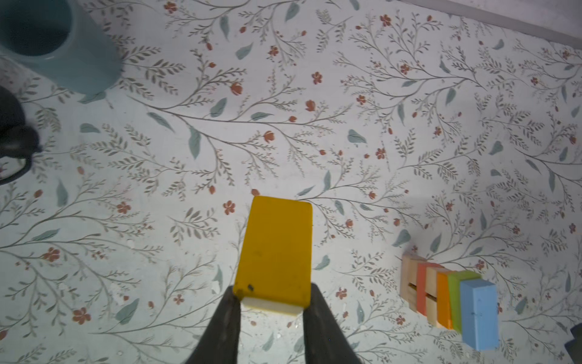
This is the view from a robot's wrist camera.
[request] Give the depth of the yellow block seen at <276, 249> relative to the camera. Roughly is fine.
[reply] 3 in.
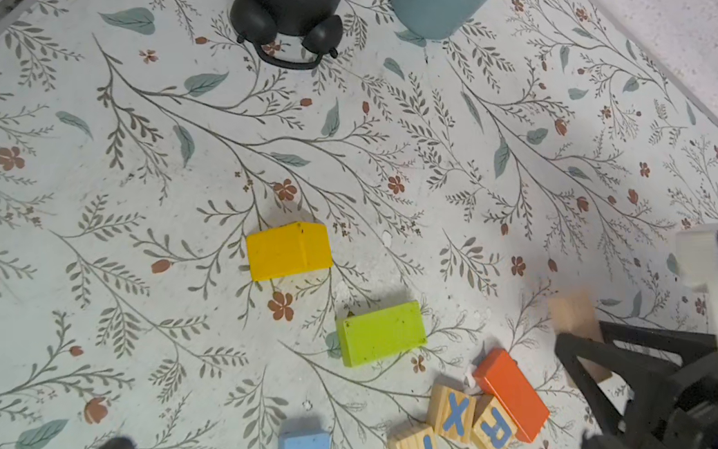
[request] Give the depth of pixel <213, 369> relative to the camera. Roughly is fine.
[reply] 12 in.
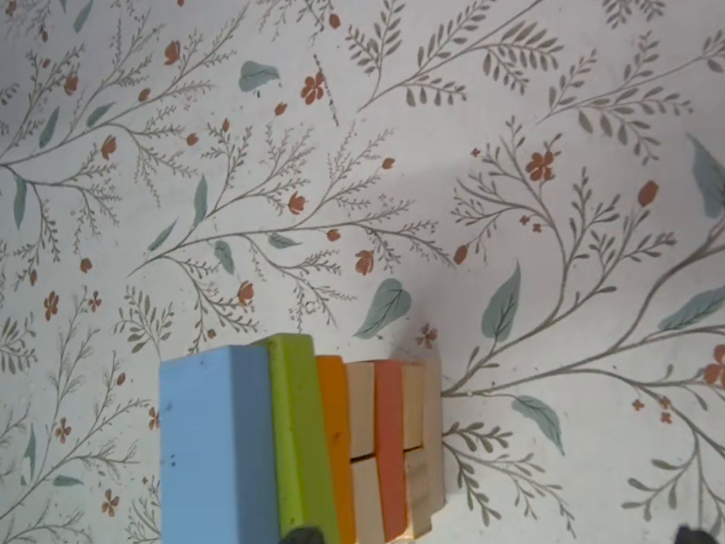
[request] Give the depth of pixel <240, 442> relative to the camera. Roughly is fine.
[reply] 6 in.
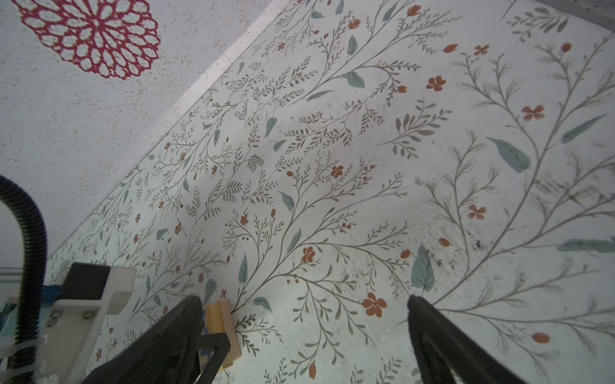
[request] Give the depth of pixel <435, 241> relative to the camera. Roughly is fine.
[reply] 7 in.
